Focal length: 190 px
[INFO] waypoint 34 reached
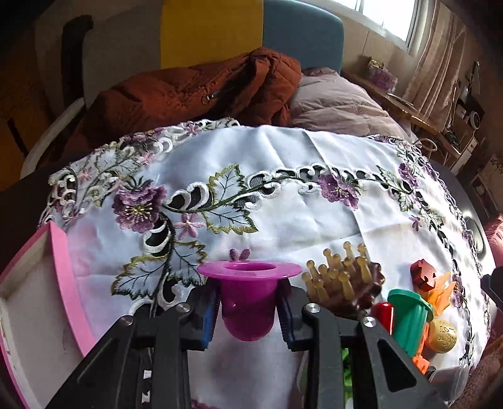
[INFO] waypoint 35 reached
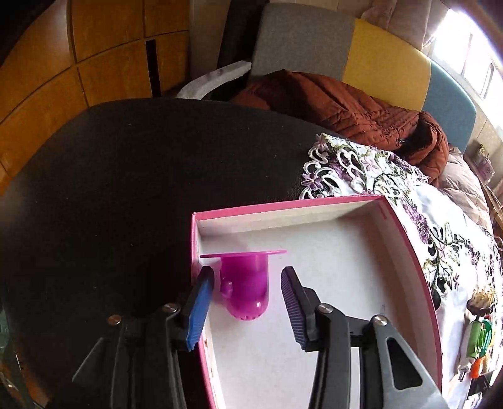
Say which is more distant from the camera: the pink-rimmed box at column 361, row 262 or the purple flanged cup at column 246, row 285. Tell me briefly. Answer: The pink-rimmed box sits farther back.
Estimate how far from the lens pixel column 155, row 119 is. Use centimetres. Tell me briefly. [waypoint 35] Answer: About 28.0 cm.
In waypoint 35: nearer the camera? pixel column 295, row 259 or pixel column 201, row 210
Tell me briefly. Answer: Pixel column 295, row 259 is in front.
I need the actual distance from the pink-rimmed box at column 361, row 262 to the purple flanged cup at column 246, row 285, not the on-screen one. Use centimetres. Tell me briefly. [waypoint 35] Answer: ~11.6 cm
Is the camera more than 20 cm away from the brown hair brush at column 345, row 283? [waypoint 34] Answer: no
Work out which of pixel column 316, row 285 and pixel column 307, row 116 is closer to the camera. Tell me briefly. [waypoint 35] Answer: Pixel column 316, row 285, by the look of it.
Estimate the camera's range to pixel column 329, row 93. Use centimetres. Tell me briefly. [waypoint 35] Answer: Estimated at 44.7 cm.
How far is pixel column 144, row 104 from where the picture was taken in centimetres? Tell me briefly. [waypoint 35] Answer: The camera is 32.3 cm from pixel column 144, row 104.
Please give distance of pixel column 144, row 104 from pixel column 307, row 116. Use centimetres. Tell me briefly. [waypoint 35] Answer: Straight line: 40.6 cm.
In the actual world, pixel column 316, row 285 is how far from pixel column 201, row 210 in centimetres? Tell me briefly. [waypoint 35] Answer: Just about 12.1 cm.
